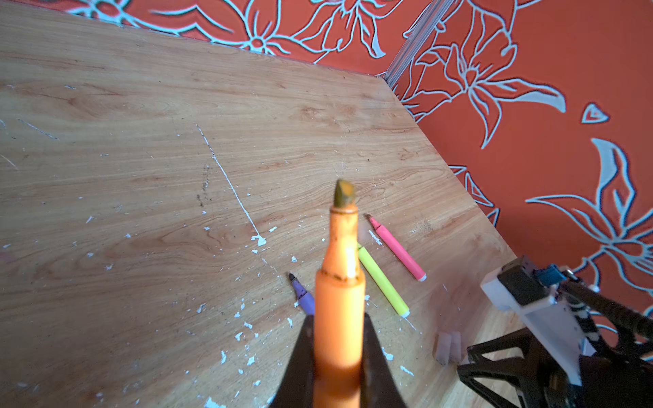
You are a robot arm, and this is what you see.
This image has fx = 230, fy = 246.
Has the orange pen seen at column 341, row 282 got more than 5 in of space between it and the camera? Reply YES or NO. NO.
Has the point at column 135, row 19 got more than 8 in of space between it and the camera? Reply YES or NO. YES.
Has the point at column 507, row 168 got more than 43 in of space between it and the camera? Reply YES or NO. NO.
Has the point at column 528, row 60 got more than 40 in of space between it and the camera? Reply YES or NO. NO.
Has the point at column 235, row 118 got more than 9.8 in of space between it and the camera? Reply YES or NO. YES.
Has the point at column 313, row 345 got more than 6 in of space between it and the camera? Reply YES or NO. NO.
